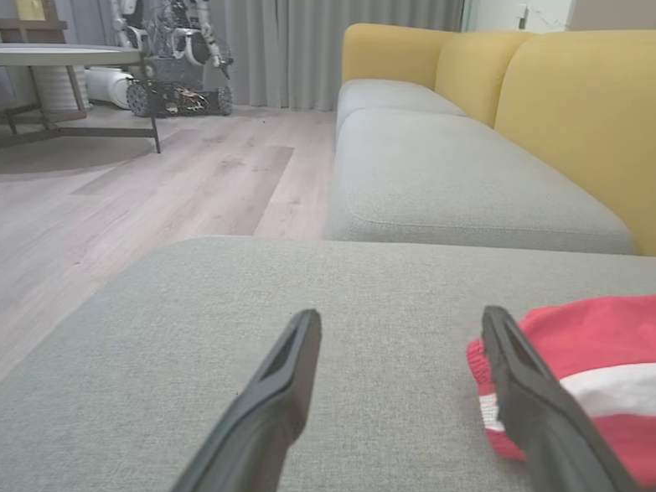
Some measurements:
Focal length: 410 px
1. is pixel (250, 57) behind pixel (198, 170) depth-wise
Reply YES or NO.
YES
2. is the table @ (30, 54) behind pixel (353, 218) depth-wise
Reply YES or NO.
YES
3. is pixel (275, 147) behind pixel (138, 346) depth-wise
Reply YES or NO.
YES
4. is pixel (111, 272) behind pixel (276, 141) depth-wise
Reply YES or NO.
NO
